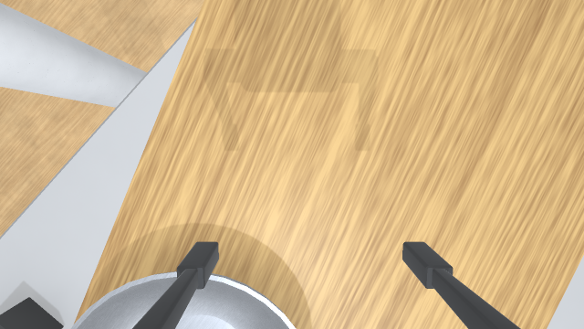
how much distance between gripper fingers and the surface at (318, 295)
Give it in centimetres. A rough figure will do.
12cm
Left or right: where is the surface at (387, 136) relative to the jaws?
Right
From the wrist cam's point of view, where is the surface at (51, 270) relative to the gripper's aim, horizontally and vertically, in centimetres? A rough figure will do.
18cm to the left and 5cm down
To aim at the surface at (387, 136), must I shift up or down in what my camera sees?
Up
From the tips of the fingers, how far forward along the approach axis is the surface at (387, 136), in centimetres? A rough figure will do.
11cm
How far away along the pointing direction is the surface at (51, 270) from the gripper fingertips, in centimetres? A rough figure will do.
10cm
